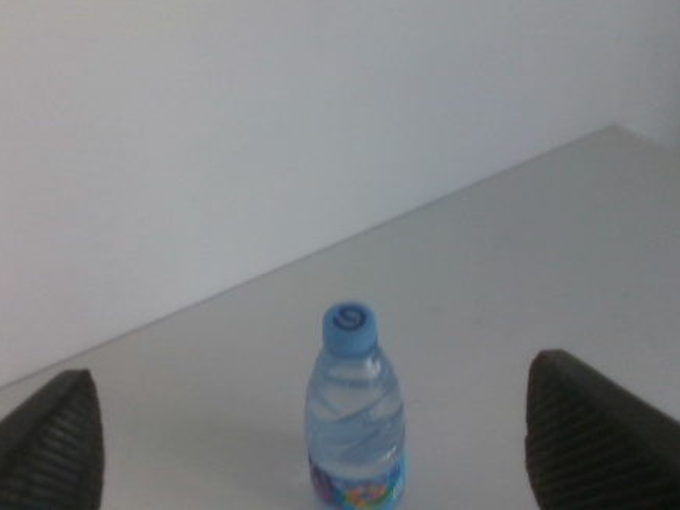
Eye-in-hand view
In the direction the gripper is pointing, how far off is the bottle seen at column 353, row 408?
25.2 cm.
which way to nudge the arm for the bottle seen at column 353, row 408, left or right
Right.
